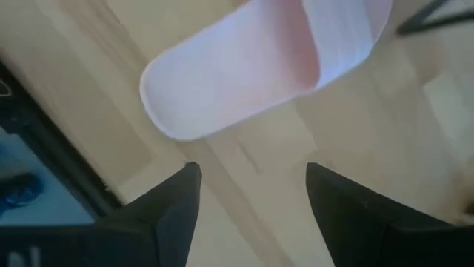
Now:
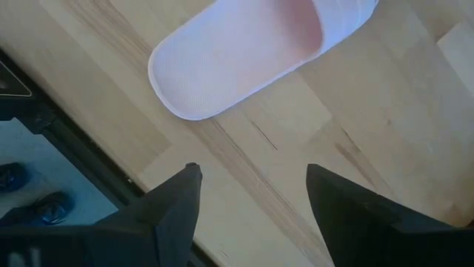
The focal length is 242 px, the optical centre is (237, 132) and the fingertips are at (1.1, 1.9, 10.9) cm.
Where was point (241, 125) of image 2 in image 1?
[228, 148]
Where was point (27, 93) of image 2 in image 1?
[5, 92]
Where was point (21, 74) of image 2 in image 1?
[5, 74]
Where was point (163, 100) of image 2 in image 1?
[151, 116]
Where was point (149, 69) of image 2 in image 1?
[142, 82]
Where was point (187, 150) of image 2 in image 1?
[171, 167]
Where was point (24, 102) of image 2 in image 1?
[3, 102]
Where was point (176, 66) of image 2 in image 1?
[170, 82]
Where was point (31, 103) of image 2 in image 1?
[9, 103]
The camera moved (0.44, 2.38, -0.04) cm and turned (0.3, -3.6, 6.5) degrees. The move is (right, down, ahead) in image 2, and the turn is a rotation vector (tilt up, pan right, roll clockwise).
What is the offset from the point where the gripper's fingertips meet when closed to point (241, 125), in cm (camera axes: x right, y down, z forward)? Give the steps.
Match in image 1: (228, 148)
Lens distortion: small
Without the rotation = (228, 148) rotated by (-0.3, 3.6, -6.5) degrees = (245, 149)
Disparity in y = 149 − 125 = 24 px
Pixels from centre = 149 − 132 = 17 px
Depth = (focal length × move down − pixels from centre × move ahead) / disparity = (242 × 2.38 − 17 × (-0.04)) / 24 = (575.96 − (-0.68)) / 24 = 576.64 / 24 = 24.0 cm
Right of the camera = (x − centre x) × depth / focal length = (241 − 237) × 24.0 / 242 = 0.4 cm
Down from the camera = (y − centre y) × depth / focal length = (125 − 132) × 24.0 / 242 = -0.7 cm
Offset = (right, down, depth) − fingertips = (0.4, -0.7, 24.0) − (1.1, 1.9, 10.9) = (-0.7, -2.6, 13.1) cm
Would the fingertips close on that exact spot? no
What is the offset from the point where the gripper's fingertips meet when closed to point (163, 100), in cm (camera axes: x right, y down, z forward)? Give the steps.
Match in image 1: (151, 116)
Lens distortion: small
Without the rotation = (151, 116) rotated by (-0.3, 3.6, -6.5) degrees = (167, 126)
Disparity in y = 126 − 100 = 26 px
Pixels from centre = 126 − 132 = -6 px
Depth = (focal length × move down − pixels from centre × move ahead) / disparity = (242 × 2.38 − (-6) × (-0.04)) / 26 = (575.96 − 0.24) / 26 = 575.72 / 26 = 22.1 cm
Right of the camera = (x − centre x) × depth / focal length = (163 − 237) × 22.1 / 242 = -6.8 cm
Down from the camera = (y − centre y) × depth / focal length = (100 − 132) × 22.1 / 242 = -2.9 cm
Offset = (right, down, depth) − fingertips = (-6.8, -2.9, 22.1) − (1.1, 1.9, 10.9) = (-7.9, -4.8, 11.2) cm
Would the fingertips close on that exact spot? no
